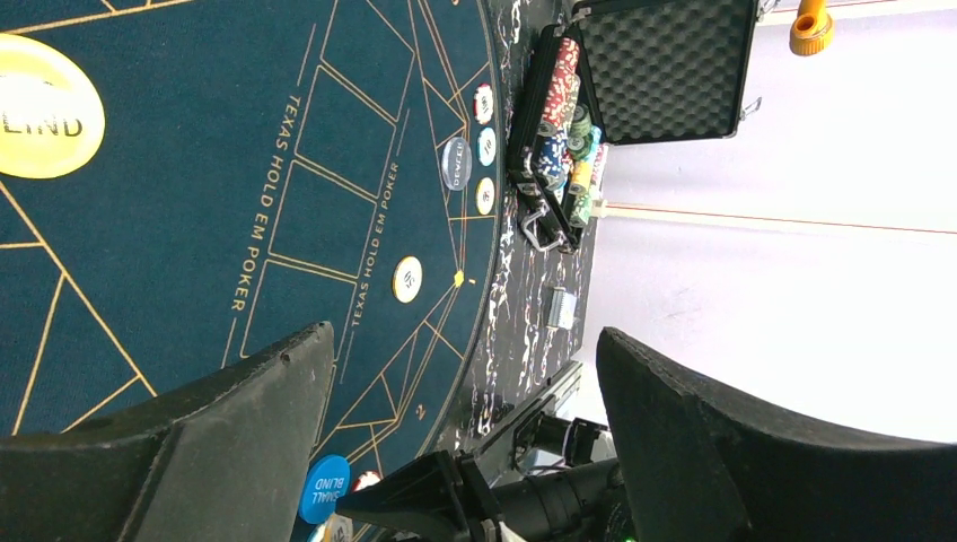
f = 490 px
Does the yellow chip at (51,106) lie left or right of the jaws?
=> Left.
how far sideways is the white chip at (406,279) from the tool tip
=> Left by 5.2cm.
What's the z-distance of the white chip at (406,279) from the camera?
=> 42.6cm.
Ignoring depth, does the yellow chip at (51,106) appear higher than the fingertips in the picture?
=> Yes.
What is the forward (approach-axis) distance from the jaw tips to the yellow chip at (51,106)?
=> 8.5cm.
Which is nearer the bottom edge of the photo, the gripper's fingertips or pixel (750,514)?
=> Pixel (750,514).
